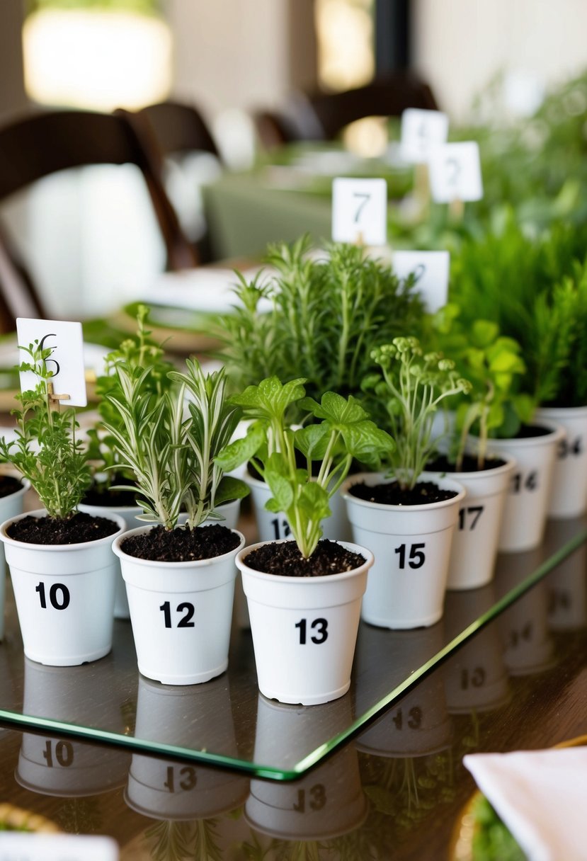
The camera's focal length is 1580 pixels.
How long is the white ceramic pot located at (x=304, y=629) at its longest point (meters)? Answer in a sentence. Lengthwise, the white ceramic pot located at (x=304, y=629) comes in at around 0.099 metres.
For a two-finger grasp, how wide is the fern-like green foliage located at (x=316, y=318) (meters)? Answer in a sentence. The physical width of the fern-like green foliage located at (x=316, y=318) comes out to 0.140 metres.
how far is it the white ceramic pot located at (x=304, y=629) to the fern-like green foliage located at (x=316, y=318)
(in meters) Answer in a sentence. The distance of the white ceramic pot located at (x=304, y=629) from the fern-like green foliage located at (x=316, y=318) is about 0.264 metres.
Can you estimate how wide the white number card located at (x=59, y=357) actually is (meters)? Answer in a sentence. The estimated width of the white number card located at (x=59, y=357) is 0.046 metres.
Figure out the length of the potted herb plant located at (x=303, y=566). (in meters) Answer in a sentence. The overall length of the potted herb plant located at (x=303, y=566) works out to 0.194 metres.
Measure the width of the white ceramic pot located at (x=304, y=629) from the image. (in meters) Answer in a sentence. The real-world width of the white ceramic pot located at (x=304, y=629) is close to 0.063 metres.
